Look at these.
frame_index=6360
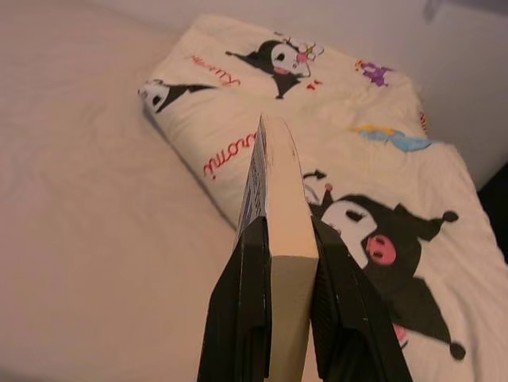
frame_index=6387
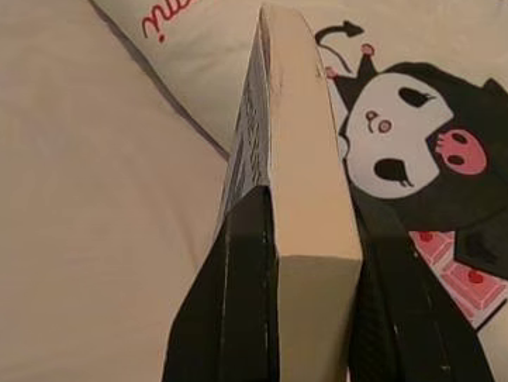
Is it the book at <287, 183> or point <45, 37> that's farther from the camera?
point <45, 37>
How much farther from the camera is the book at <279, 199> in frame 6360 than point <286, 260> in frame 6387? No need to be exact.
0.02 m
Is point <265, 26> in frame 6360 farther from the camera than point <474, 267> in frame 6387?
yes
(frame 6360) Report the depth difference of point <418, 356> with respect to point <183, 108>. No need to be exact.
-0.22 m
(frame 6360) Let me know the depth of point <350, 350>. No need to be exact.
0.07 m
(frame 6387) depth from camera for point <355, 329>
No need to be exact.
0.09 m
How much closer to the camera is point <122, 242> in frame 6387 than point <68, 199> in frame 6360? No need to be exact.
0.07 m
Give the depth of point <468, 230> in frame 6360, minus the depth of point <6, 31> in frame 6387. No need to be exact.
-0.09 m
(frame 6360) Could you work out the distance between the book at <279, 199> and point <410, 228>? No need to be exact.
0.37 m
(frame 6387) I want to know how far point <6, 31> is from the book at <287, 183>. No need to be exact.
0.49 m
